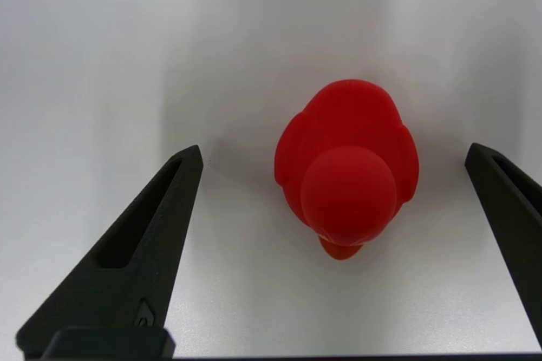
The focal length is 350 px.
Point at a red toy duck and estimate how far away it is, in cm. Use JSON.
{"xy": [346, 153], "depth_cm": 9.8}
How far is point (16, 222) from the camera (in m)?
0.13
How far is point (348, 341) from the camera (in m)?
0.13
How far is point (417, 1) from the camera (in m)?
0.13
